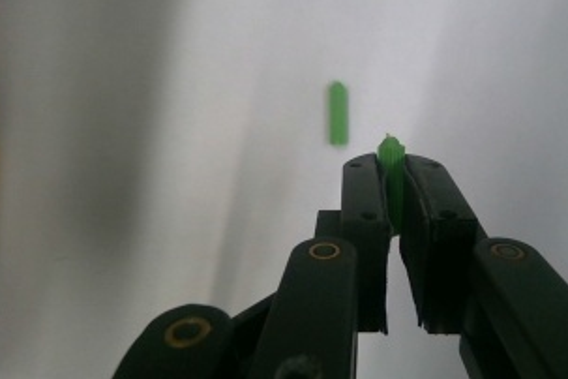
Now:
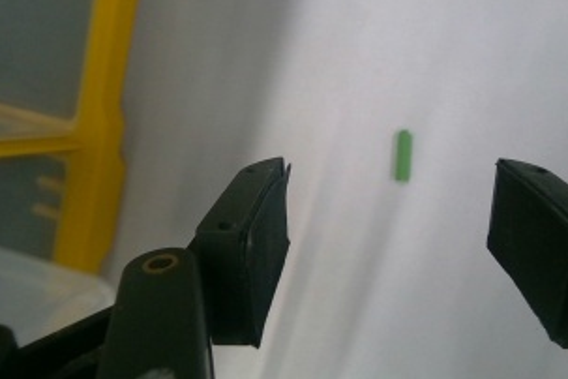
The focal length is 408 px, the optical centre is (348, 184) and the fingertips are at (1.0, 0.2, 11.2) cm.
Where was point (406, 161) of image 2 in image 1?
[342, 119]
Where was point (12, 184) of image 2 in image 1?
out of view
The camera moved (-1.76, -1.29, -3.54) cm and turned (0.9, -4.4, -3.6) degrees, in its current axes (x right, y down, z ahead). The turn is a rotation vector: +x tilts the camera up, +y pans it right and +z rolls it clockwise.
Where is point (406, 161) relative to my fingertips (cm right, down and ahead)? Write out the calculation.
Same point in image 1: (342, 119)
Lens distortion: small
With the camera's turn undone = (342, 119) rotated by (-0.9, 4.4, 3.6) degrees = (377, 126)
Disparity in y = 126 - 161 = -35 px
Pixels from centre = 126 - 184 = -58 px
Depth = (focal length · move down - pixels from centre · move ahead) / disparity = (408 · (-1.29) - (-58) · (-3.54)) / (-35) = (-526.32 - 205.32) / (-35) = -731.64 / (-35) = 20.9 cm
Right of the camera = (x - centre x) · depth / focal length = (406 - 348) · 20.9 / 408 = 3.0 cm
Down from the camera = (y - centre y) · depth / focal length = (161 - 184) · 20.9 / 408 = -1.2 cm
From the fingertips = (right, down, depth) - fingertips = (3.0, -1.2, 20.9) - (1.0, 0.2, 11.2) = (2.0, -1.4, 9.7) cm
Between the fingers? no
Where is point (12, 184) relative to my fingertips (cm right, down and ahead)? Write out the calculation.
Same point in image 1: out of view, so can't triangulate
Depth by eye ≈ 17.5 cm
Right of the camera ≈ -14.6 cm
Down from the camera ≈ 0.0 cm
From the fingertips = (right, down, depth) - fingertips = (-14.6, 0.0, 17.5) - (1.0, 0.2, 11.2) = (-15.6, -0.2, 6.3) cm
Between the fingers? no
